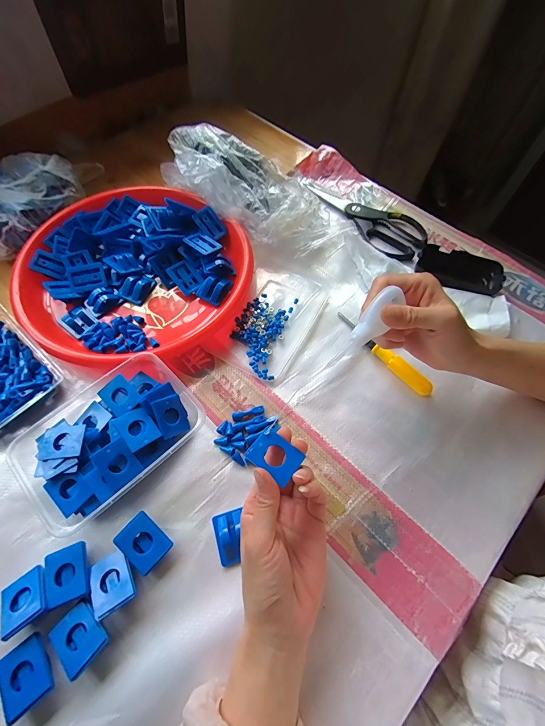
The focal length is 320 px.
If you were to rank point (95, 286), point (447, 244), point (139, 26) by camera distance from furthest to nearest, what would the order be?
point (139, 26)
point (447, 244)
point (95, 286)

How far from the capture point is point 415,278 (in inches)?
11.85

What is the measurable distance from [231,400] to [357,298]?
0.22 metres

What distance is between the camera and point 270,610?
8.94 inches

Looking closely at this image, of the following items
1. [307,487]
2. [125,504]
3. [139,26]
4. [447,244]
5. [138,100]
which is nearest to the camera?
[307,487]

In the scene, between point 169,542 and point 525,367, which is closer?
point 169,542

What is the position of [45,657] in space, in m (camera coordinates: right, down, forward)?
(-0.182, 0.236, 0.253)

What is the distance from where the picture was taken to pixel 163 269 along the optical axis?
43.5 cm

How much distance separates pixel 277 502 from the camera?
0.25 m

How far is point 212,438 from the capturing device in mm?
351

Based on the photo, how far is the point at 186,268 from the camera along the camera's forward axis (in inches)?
17.26

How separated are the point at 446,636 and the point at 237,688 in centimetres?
18.2

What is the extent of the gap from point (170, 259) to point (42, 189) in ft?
0.76

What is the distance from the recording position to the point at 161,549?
0.29 metres

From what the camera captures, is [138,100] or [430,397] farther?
[138,100]

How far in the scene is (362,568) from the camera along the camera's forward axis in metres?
0.30

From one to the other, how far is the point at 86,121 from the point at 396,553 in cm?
81.5

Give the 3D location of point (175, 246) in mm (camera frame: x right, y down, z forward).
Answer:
(-132, -157, 438)

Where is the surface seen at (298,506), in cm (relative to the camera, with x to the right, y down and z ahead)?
(2.2, 12.6, 28.0)

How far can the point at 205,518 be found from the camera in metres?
0.31

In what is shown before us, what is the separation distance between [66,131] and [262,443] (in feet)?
2.17

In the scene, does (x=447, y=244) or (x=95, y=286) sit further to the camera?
(x=447, y=244)

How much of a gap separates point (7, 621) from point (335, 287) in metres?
0.47
